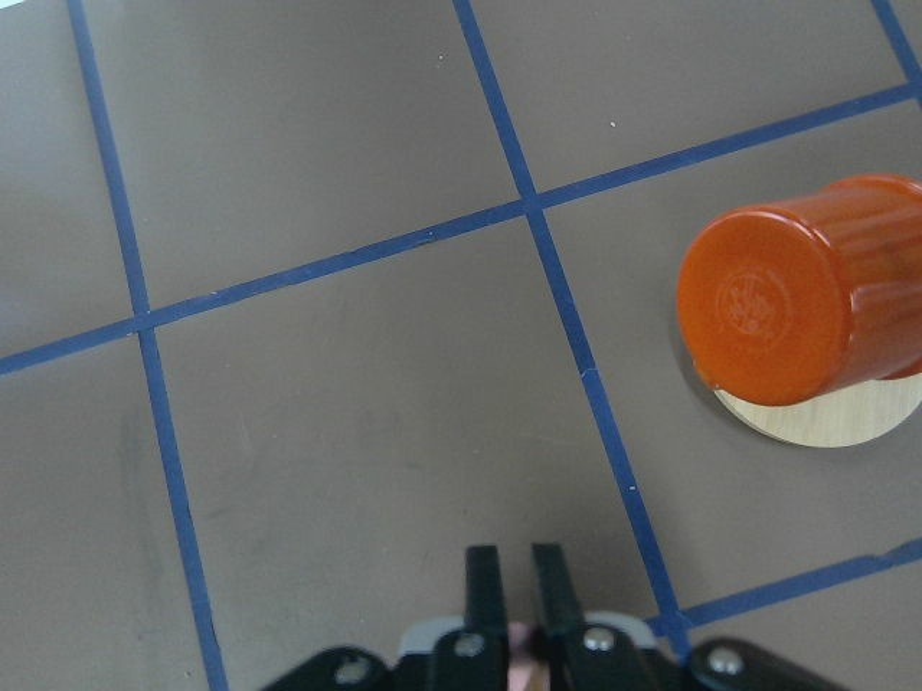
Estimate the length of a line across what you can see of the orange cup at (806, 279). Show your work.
Real span ≈ 6.0 cm
Edges: (785, 200), (835, 388)
Span in pixels = √((835 − 785)² + (388 − 200)²) = 195 px
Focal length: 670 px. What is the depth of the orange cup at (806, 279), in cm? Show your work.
Distance from the camera = focal length × real span / span in pixels = 670 × 6.0 / 195 = 20.6 cm
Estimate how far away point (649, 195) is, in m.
0.384
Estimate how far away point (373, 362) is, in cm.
37.8
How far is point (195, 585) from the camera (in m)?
0.364
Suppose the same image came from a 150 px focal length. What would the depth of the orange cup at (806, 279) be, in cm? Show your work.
Distance from the camera = focal length × real span / span in pixels = 150 × 6.0 / 195 = 4.6 cm
